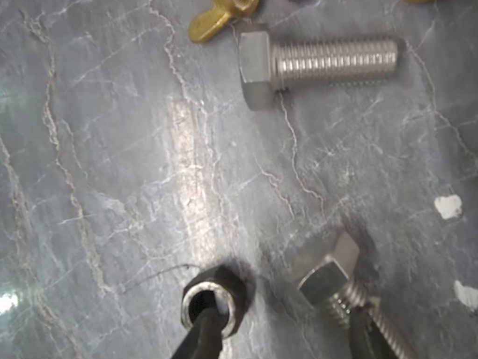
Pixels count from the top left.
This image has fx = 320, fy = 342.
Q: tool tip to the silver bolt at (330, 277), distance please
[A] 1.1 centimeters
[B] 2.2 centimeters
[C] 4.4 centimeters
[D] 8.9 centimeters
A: B
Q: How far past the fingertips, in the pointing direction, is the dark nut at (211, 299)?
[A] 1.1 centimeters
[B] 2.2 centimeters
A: B
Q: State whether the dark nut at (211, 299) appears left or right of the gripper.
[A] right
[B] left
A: B
